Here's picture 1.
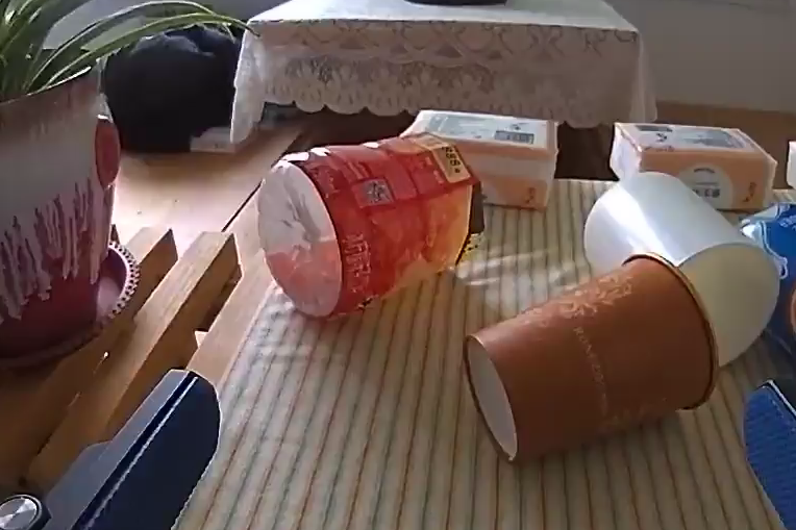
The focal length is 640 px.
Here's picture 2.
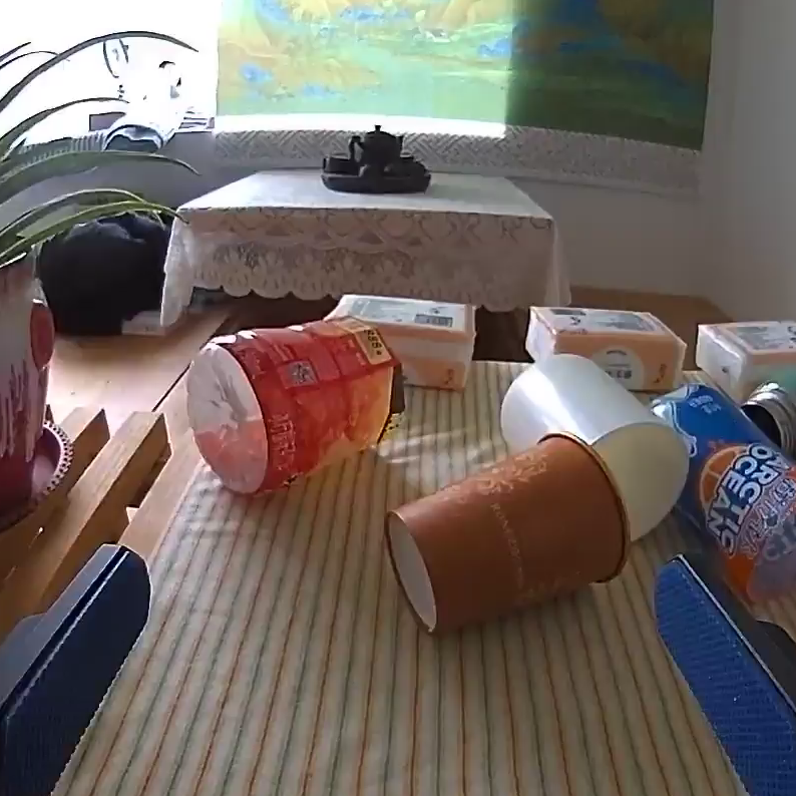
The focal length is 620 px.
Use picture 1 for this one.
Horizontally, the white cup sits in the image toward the right.
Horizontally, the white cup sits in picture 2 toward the right.
